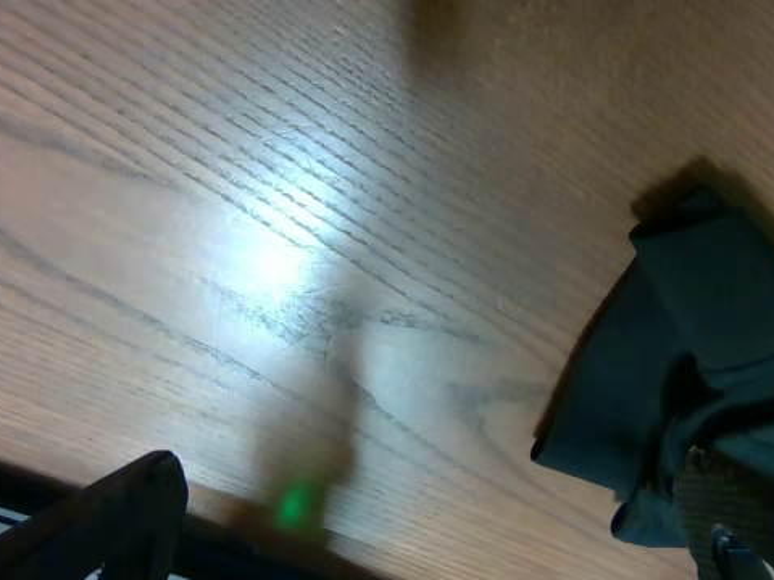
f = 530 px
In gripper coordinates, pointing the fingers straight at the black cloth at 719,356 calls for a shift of 113 mm right and 40 mm down.
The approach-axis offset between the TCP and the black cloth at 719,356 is 100 mm.
